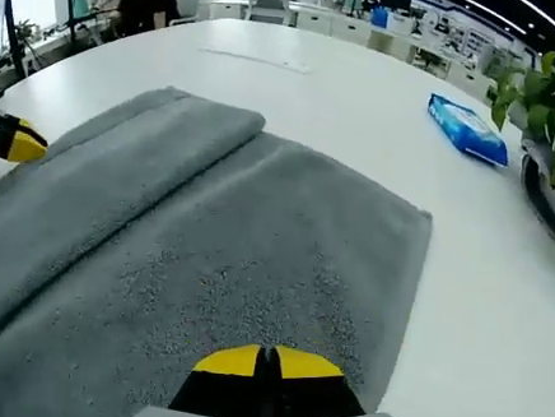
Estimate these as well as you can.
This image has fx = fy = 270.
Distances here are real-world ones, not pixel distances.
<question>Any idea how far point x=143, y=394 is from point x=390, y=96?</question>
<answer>20.7 inches.</answer>
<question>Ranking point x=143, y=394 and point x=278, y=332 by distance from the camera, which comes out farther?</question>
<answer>Point x=278, y=332.</answer>
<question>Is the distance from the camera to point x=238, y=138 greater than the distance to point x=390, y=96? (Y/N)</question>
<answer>N.</answer>
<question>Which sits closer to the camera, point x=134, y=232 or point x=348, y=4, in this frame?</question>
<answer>Point x=134, y=232.</answer>
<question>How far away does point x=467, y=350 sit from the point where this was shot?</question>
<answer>5.0 inches.</answer>
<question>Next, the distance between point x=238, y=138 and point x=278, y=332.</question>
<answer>6.9 inches.</answer>
